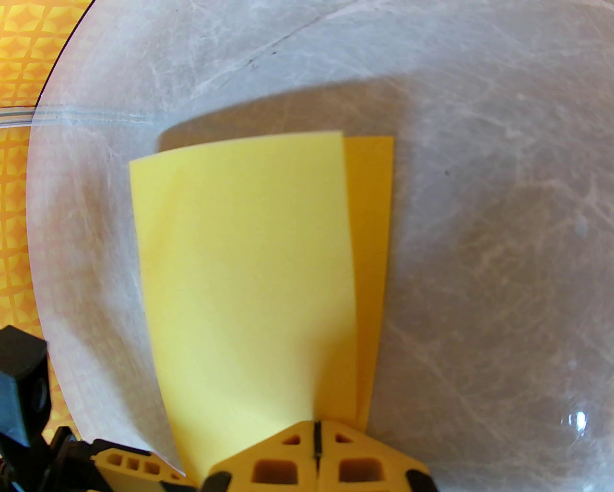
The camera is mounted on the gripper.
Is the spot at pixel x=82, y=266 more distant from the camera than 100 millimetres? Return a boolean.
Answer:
True
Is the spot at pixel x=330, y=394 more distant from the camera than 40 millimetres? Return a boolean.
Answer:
True
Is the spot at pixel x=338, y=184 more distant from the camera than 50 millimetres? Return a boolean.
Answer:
True
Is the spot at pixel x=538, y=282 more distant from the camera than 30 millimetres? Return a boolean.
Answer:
True
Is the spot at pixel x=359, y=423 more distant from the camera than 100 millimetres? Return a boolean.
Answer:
False
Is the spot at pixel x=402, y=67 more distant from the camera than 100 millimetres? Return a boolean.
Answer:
False
